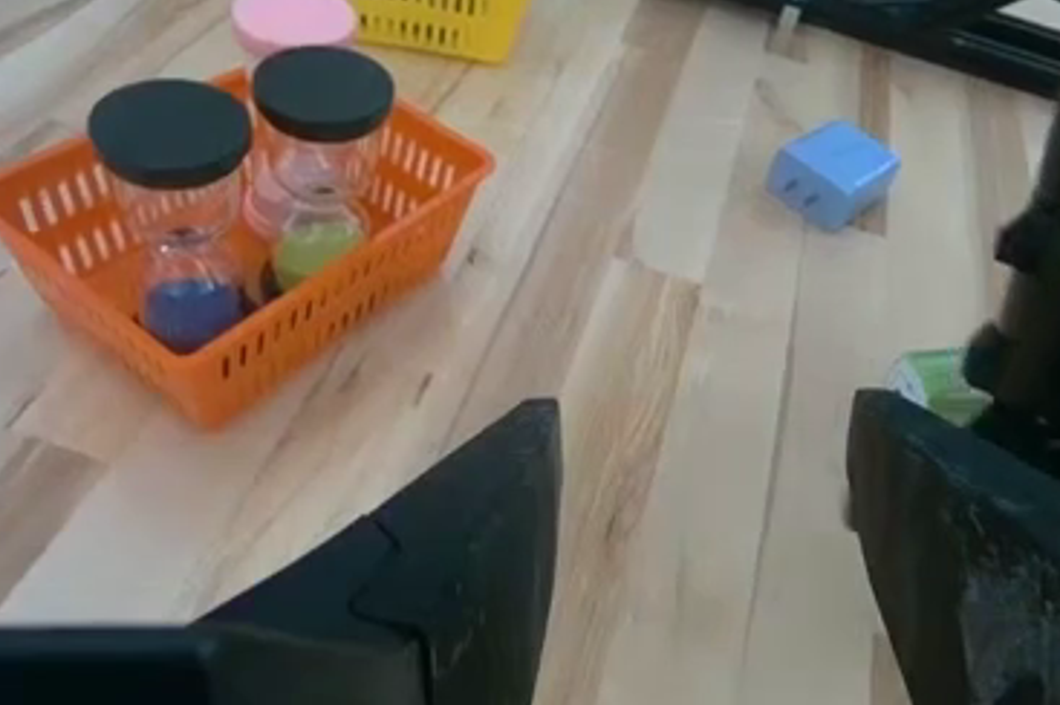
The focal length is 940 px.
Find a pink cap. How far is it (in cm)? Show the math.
Location: (287, 15)
Opposite edges: (232, 25), (349, 8)
Span in the image = sqrt((349 - 232)^2 + (25 - 8)^2) = 118 px
Real span: about 4.2 cm
Depth = focal length * real span / span in the image = 940 * 4.2 / 118 = 33.5 cm
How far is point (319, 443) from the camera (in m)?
0.331
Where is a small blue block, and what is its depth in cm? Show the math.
Location: (833, 166)
Opposite edges: (790, 142), (874, 203)
Span in the image = sqrt((874 - 790)^2 + (203 - 142)^2) = 104 px
Real span: about 5.4 cm
Depth = focal length * real span / span in the image = 940 * 5.4 / 104 = 48.8 cm
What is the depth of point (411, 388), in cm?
35.8
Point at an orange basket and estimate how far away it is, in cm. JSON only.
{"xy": [41, 203], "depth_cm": 32.7}
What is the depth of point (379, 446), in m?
0.336
